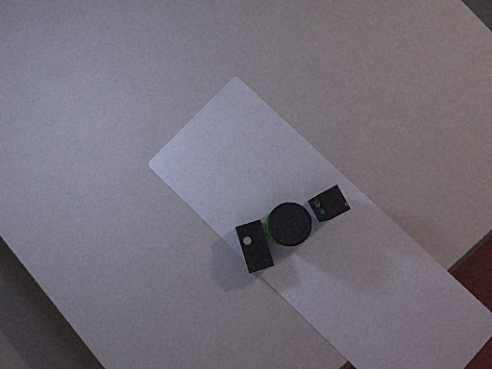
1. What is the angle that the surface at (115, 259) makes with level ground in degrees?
0
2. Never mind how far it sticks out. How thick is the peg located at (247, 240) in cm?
1.4
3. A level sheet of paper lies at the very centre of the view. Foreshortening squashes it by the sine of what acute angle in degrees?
83
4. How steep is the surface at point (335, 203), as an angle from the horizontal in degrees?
0
